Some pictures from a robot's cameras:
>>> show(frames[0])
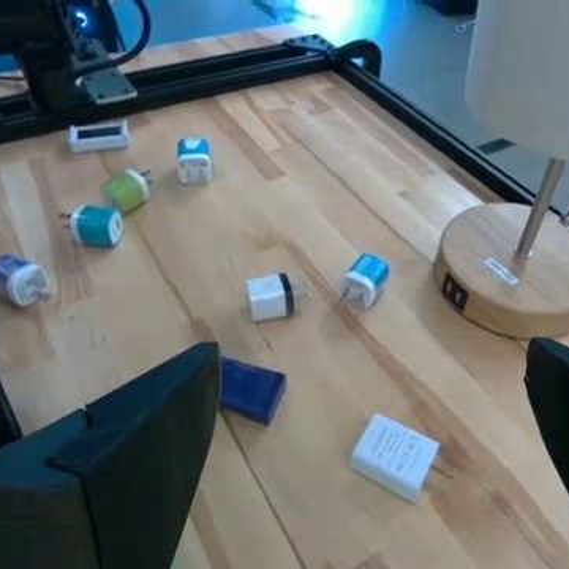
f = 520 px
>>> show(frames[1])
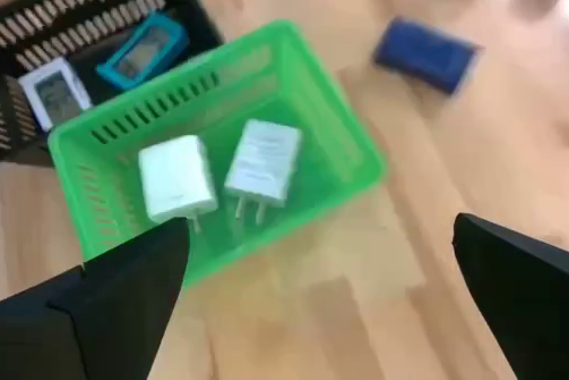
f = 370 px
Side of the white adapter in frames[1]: left.
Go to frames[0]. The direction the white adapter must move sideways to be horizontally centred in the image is left.
